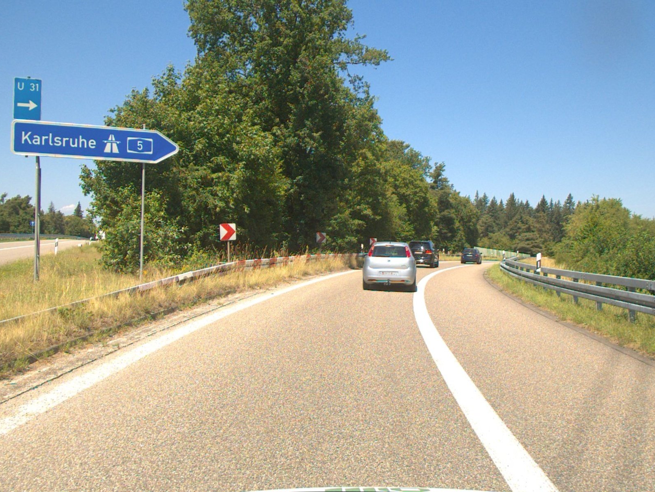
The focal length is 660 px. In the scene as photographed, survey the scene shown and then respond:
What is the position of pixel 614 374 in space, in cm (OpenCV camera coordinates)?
(338, 145, 773)

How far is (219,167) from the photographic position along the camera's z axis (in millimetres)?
26373

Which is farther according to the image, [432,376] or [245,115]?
[245,115]

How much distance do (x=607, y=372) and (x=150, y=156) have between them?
512 inches

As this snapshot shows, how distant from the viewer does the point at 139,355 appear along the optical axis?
26.3ft

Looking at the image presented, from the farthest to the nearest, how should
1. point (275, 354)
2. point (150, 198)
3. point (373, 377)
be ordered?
point (150, 198) → point (275, 354) → point (373, 377)

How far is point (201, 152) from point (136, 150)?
301 inches

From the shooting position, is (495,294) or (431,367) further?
(495,294)

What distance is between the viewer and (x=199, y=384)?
664cm

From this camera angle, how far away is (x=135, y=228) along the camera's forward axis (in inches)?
744

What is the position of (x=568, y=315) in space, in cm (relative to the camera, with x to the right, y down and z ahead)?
(504, 138, 1371)

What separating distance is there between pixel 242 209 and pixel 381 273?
30.1ft

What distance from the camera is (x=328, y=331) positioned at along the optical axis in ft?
34.3

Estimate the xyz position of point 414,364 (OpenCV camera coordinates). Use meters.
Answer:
(1.06, 1.37, 8.03)

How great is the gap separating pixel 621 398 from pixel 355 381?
267 cm

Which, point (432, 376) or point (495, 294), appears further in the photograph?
point (495, 294)

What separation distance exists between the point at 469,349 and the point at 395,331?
1.81 metres

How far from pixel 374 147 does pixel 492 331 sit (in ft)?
172

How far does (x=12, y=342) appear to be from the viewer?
7.36 m

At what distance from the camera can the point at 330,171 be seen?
36.9 m

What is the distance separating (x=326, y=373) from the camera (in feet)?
24.2

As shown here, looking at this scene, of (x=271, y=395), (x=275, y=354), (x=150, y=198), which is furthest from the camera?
(x=150, y=198)

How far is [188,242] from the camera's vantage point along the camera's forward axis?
859 inches
